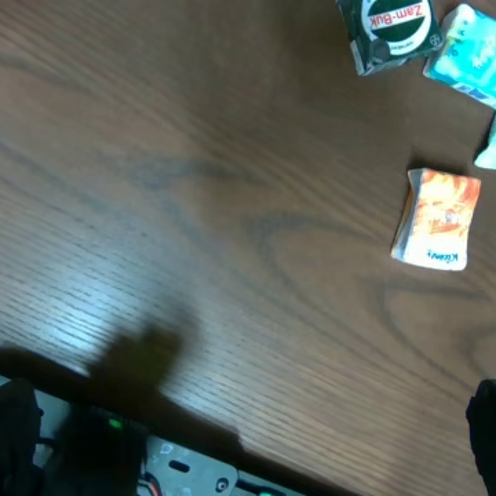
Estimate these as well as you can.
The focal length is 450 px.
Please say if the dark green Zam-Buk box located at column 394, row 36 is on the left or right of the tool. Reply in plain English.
Relative to the end effector, the dark green Zam-Buk box falls on the right.
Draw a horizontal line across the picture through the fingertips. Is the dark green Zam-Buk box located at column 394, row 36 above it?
Yes.
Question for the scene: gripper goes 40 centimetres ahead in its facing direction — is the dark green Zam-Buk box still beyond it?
no
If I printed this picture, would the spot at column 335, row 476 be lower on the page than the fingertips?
Yes.
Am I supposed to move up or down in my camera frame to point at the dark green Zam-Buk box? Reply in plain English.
Pointing the TCP at the dark green Zam-Buk box means moving it in the image up.
